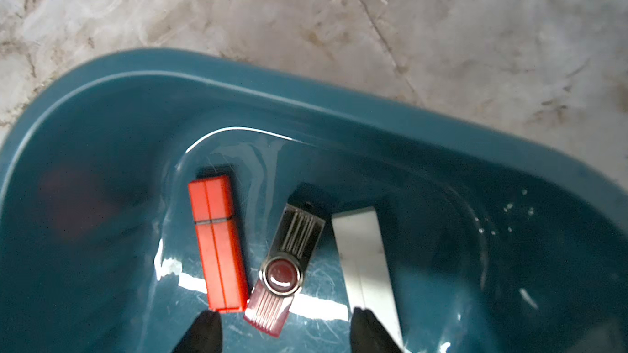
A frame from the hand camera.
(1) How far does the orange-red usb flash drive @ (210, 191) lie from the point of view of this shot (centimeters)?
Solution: Its depth is about 12.8cm.
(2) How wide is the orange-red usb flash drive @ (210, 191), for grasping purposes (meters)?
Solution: Maybe 0.017m.
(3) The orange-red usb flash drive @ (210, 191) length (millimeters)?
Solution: About 54mm, I think.
